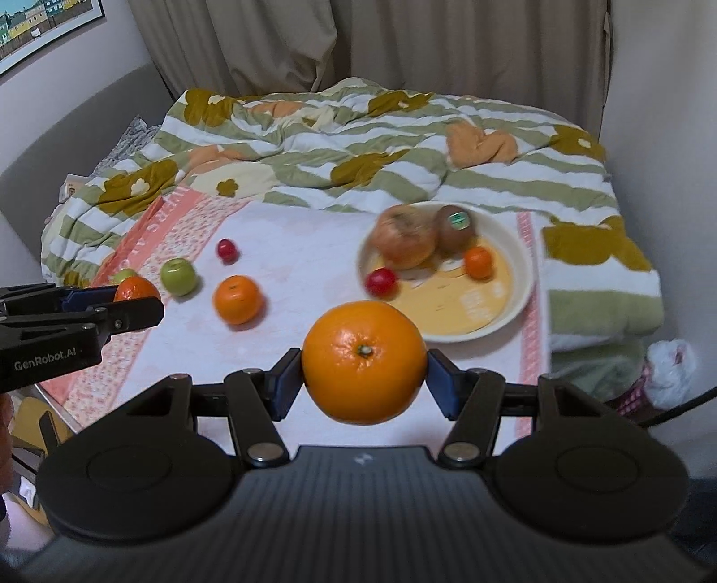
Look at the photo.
**Question:** hey which is further back, pixel (158, 119) or pixel (458, 194)
A: pixel (158, 119)
B: pixel (458, 194)
**Answer:** A

**Question:** Which is at a greater distance from the camera, pixel (287, 188) or pixel (524, 81)?
A: pixel (524, 81)
B: pixel (287, 188)
**Answer:** A

**Question:** What's the difference between how far pixel (295, 169) is and how far pixel (420, 294) is from the camera?
A: 51.5 centimeters
B: 26.1 centimeters
**Answer:** A

**Question:** Tell me how far into the scene pixel (361, 130) sits, measured from the camera.
A: 219.0 centimeters
B: 100.8 centimeters
**Answer:** B

**Question:** How far would I have to move to get from pixel (295, 169) to pixel (287, 188) in a straight line?
A: 3.4 centimeters
B: 1.7 centimeters
C: 12.7 centimeters
D: 6.5 centimeters
**Answer:** D

**Question:** Between pixel (524, 81) and pixel (361, 130), how far is it?
A: 47.4 centimeters
B: 28.9 centimeters
C: 77.8 centimeters
**Answer:** C

